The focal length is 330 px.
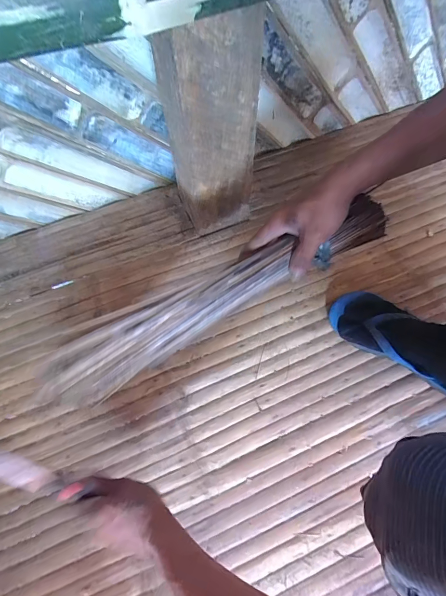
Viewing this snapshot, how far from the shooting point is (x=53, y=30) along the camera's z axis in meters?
0.266

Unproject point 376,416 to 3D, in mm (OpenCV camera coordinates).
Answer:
(248, 191, 537)

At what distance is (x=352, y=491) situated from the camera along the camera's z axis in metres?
0.501

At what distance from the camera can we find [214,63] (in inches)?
15.77

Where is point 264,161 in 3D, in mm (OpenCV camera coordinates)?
(98, -320, 777)

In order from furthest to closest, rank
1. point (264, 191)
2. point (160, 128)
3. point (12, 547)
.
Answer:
1. point (264, 191)
2. point (160, 128)
3. point (12, 547)

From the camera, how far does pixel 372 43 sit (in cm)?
66.1

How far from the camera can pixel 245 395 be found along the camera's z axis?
1.829ft

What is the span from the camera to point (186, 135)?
0.480 meters

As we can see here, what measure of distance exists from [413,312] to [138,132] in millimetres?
605

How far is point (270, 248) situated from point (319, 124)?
1.792ft

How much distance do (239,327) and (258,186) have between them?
0.334m

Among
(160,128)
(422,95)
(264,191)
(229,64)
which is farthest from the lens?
(422,95)

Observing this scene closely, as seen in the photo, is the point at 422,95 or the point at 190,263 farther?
the point at 422,95

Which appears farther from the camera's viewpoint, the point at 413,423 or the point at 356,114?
the point at 356,114

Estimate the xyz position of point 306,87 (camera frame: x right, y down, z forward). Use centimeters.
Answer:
(17.1, -43.3, 67.7)

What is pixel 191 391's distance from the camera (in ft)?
1.841

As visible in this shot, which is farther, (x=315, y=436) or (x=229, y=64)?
(x=315, y=436)

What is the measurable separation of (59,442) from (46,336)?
186 millimetres

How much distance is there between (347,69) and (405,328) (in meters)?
0.539

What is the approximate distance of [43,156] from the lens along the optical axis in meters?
0.575

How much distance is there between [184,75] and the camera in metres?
0.396

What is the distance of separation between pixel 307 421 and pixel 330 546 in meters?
0.165
